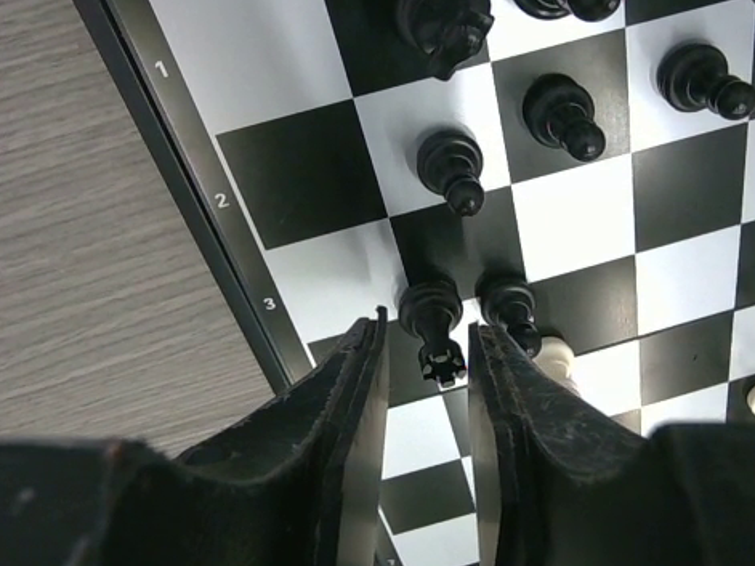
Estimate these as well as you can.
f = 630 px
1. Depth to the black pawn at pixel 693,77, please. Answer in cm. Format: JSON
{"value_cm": 14.1}
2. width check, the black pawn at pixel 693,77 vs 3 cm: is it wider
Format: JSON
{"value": false}
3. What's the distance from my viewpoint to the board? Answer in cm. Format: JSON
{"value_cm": 12.4}
